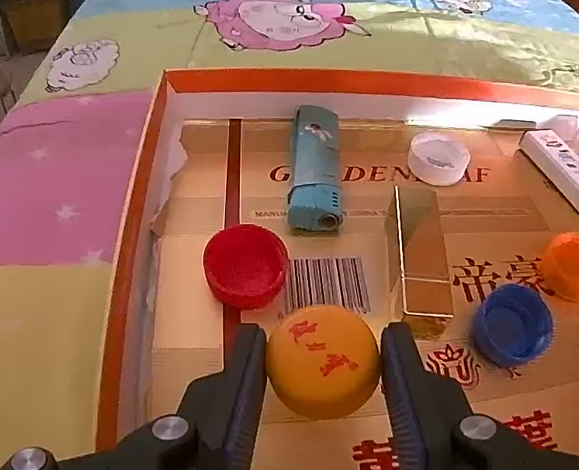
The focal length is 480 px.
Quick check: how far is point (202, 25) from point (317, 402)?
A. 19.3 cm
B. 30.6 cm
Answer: B
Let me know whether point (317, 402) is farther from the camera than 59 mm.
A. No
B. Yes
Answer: B
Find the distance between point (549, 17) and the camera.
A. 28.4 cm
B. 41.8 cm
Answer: B
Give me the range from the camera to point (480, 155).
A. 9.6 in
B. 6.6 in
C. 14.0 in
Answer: A
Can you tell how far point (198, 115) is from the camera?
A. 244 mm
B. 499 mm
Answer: A
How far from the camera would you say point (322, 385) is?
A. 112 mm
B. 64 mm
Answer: A
